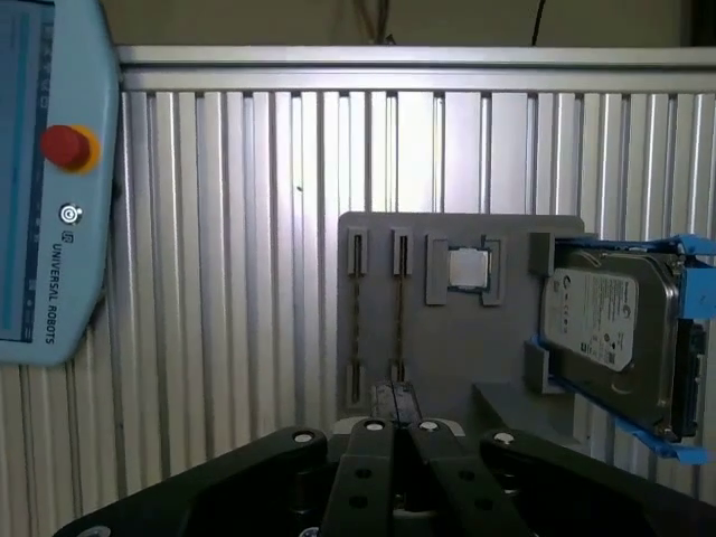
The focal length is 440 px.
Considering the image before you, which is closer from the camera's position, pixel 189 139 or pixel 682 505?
pixel 682 505

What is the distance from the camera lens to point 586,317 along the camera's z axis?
11.86 inches

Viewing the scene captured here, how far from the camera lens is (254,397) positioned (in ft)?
1.264

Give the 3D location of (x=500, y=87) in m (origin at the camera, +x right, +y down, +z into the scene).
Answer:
(0.117, -0.154, 0.364)

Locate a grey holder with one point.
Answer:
(449, 359)

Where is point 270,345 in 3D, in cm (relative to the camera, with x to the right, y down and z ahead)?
(-7.6, 6.1, 38.0)

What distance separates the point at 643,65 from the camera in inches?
14.23

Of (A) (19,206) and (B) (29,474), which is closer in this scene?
(A) (19,206)

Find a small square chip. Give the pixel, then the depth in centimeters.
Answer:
(467, 266), 36.1 centimeters

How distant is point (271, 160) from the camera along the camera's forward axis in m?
0.368

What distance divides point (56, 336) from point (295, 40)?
1.066 ft

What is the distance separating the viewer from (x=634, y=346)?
0.254 m

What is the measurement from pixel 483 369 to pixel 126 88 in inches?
14.86

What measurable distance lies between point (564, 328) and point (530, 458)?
0.850ft

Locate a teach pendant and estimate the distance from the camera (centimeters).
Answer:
(50, 189), 33.4 centimeters

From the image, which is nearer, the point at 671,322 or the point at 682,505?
the point at 682,505

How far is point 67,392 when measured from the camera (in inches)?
15.17

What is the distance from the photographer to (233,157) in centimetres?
36.6

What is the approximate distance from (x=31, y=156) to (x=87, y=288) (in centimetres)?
10.8

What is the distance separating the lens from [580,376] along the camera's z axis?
309 millimetres

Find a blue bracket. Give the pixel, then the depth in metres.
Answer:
(699, 293), 0.221 metres
